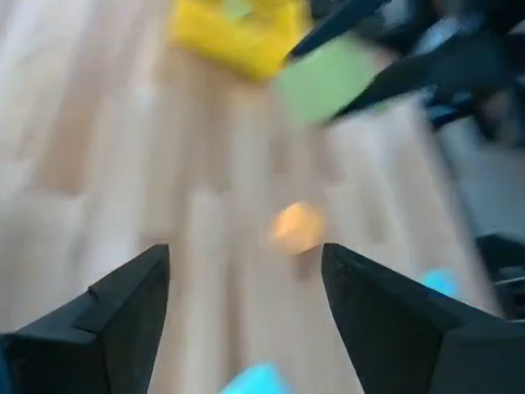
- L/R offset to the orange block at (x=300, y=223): 6 cm to the right
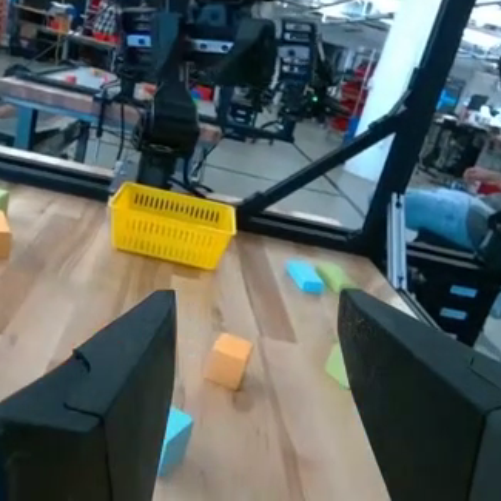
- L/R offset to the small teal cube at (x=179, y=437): 4 cm to the left
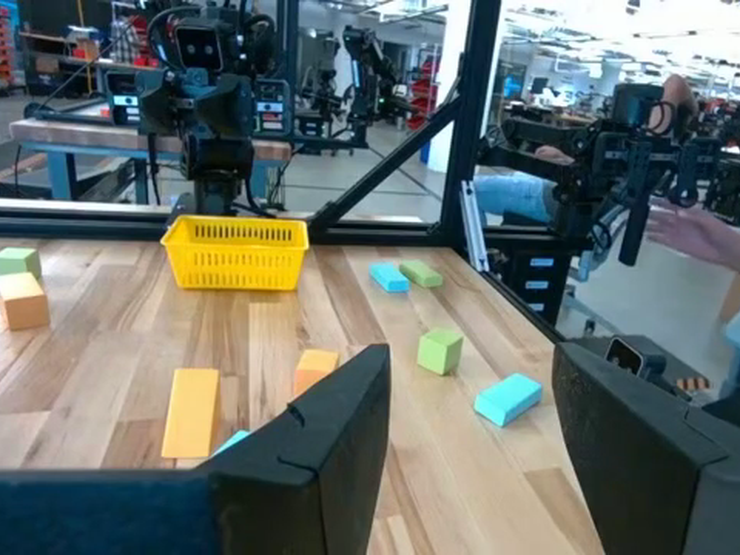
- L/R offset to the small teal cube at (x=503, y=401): 5 cm to the right
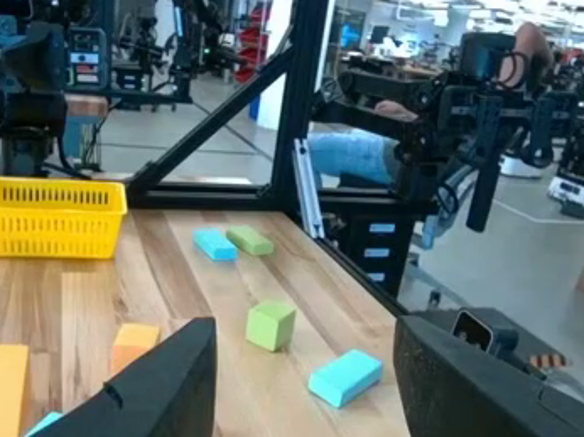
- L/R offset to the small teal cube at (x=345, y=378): 5 cm to the right
